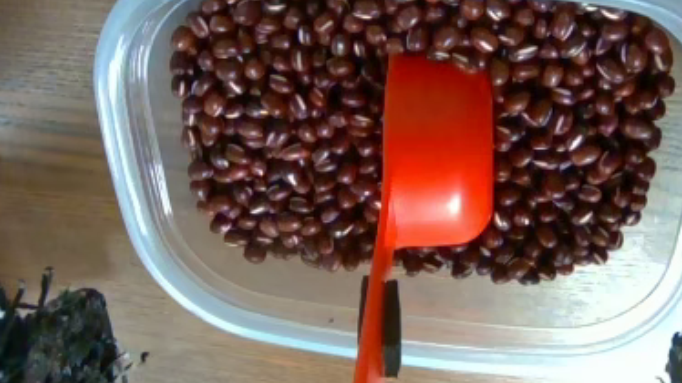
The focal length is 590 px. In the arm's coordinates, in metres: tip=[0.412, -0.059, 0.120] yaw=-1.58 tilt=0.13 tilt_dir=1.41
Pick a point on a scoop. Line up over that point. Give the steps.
Scoop: pixel (436, 110)
Where the gripper would land: (434, 151)
Offset right in the picture: about -0.001 m
Offset up in the picture: about 0.008 m
Picture right, in the arm's axes = (cos(yaw), sin(yaw)) = (cos(-1.58), sin(-1.58)) = (-0.009, -1.000)
Picture up, in the arm's axes = (-sin(yaw), cos(yaw)) = (1.000, -0.009)
Move = offset right * picture right + offset up * picture up = -0.001 * (-0.009, -1.000) + 0.008 * (1.000, -0.009) = (0.008, 0.001) m
New position = tip + move = (0.412, -0.059) + (0.008, 0.001) = (0.420, -0.058) m
Distance to move = sqrt(0.008^2 + 0.001^2) = 0.008 m
Lined up before moving (within 0.02 m)? 0.008 < 0.02, so yes
